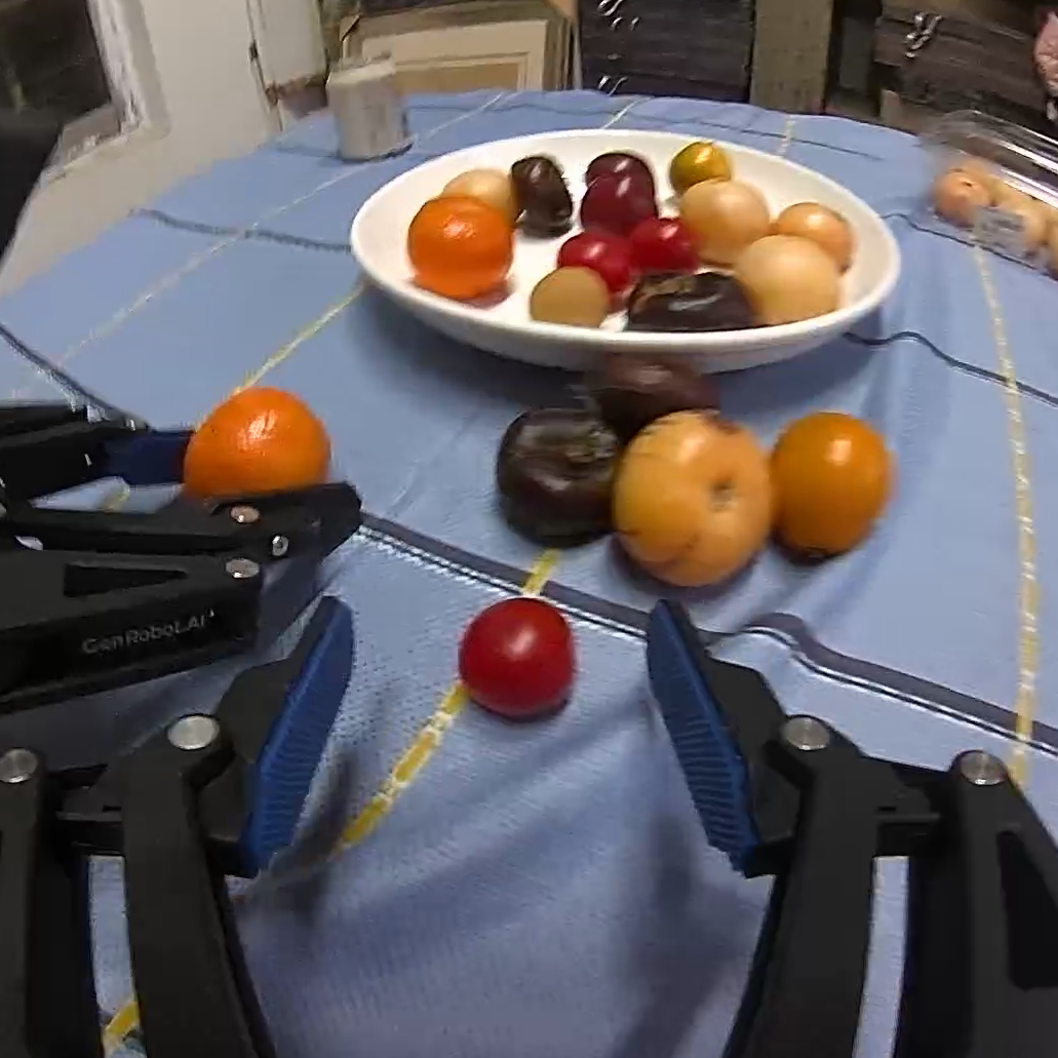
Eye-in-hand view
> Which is nearer to us in this shot, the wide white ceramic bowl at 498,326 or the smooth orange fruit at 264,438?
smooth orange fruit
> Can I get the width of the small glossy red tomato at 515,665 in cm?
2.6
> i need the depth for the small glossy red tomato at 515,665
Measure in cm.
13.1
